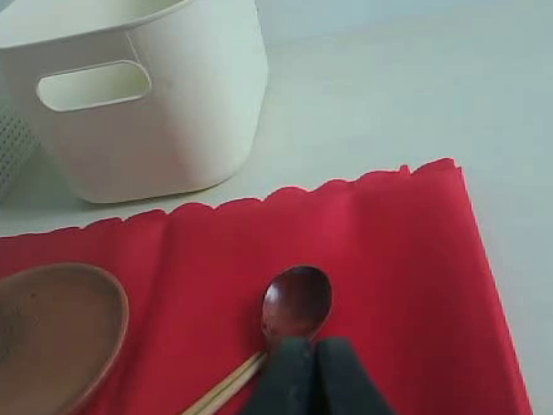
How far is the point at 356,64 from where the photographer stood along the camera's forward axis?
0.602 m

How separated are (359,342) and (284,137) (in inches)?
9.56

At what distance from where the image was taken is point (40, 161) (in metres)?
0.604

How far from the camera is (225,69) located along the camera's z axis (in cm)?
45.8

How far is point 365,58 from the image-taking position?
0.606 m

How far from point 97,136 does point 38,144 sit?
0.200 meters

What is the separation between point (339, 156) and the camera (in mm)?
482

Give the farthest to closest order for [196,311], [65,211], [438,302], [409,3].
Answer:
[409,3] > [65,211] > [196,311] > [438,302]

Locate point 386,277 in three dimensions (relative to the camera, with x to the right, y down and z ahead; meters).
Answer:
(0.064, 0.041, 0.355)

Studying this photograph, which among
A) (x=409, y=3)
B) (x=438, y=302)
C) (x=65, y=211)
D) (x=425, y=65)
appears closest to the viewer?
(x=438, y=302)

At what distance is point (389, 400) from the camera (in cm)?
29.3

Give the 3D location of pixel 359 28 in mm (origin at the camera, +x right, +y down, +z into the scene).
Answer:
(90, -194, 669)

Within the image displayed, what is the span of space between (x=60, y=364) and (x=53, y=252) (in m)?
0.123

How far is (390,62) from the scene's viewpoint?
0.589 meters

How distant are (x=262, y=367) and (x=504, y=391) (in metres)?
0.123

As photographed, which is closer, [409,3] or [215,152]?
[215,152]

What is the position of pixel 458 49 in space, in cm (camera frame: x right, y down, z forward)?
(17.0, -14.8, 57.4)

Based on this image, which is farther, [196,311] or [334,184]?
[334,184]

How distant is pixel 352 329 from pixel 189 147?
0.659 feet

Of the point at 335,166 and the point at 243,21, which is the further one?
the point at 243,21

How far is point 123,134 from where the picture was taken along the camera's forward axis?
45.8 centimetres

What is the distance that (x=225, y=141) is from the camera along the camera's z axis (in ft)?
1.563

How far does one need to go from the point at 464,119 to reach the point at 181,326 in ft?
0.884
